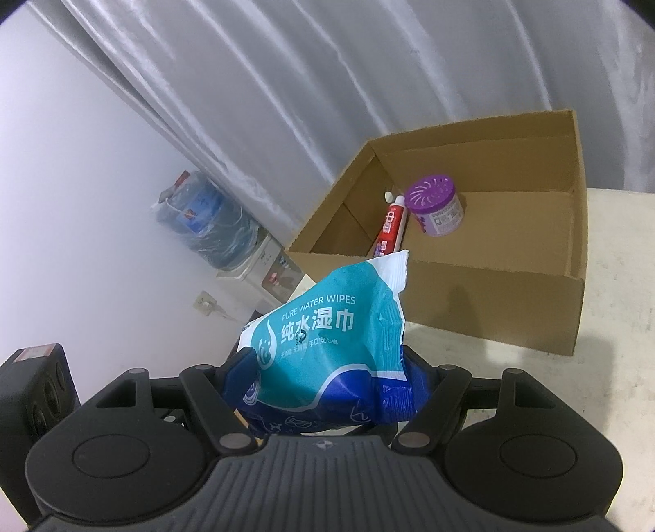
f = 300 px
the point at (517,314) range from camera: 18.5 centimeters
lens-to-point at (231,234) distance: 114.8 centimeters
the point at (385,88) observed depth: 46.3 centimeters
how much farther the point at (126,169) is than the point at (291,107): 35.4 centimeters
